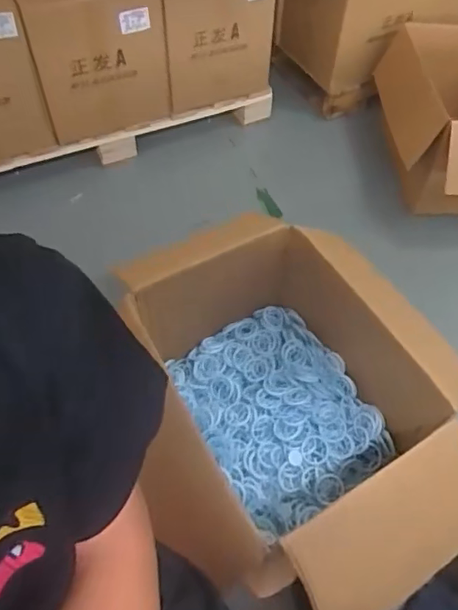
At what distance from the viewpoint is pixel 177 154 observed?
1822 mm

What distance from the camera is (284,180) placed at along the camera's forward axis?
178.0 centimetres

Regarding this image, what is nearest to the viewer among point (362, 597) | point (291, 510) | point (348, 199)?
point (362, 597)

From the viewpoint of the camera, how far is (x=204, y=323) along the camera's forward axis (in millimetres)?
1254

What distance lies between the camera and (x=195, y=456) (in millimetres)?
768

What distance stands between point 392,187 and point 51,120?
107.5 centimetres

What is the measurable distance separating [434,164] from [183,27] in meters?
0.830

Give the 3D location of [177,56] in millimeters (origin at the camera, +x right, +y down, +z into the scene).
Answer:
(-157, -757, 1569)

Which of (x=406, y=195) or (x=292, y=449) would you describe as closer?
(x=292, y=449)

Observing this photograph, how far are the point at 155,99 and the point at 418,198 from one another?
0.882 meters

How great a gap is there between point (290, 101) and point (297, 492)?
141.9 centimetres

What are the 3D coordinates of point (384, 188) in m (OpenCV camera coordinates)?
(0.518, -0.389, 1.706)

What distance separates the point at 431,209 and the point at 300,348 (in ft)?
2.329

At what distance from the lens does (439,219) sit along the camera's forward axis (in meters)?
1.692

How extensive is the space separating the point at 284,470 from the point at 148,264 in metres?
0.491

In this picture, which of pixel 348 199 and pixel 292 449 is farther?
pixel 348 199

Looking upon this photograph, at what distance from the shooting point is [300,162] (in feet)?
5.881

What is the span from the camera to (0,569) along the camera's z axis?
356mm

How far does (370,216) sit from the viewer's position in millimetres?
1736

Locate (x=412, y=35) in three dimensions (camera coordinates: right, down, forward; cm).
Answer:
(62.1, -91.6, 166.6)

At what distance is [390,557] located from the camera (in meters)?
0.779

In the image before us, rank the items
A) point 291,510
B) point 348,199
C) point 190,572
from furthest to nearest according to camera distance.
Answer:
point 348,199, point 291,510, point 190,572

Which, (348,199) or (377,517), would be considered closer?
(377,517)
